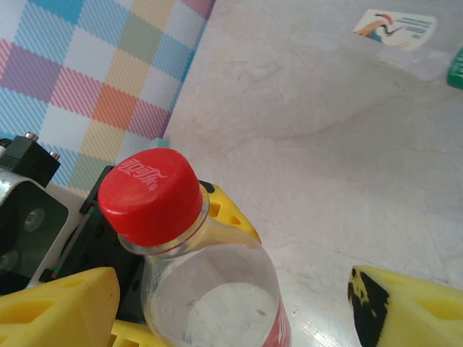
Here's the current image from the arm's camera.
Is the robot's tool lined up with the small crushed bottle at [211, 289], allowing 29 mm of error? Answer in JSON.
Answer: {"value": true}
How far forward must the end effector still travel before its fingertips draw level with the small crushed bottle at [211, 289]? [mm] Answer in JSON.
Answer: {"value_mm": 9}
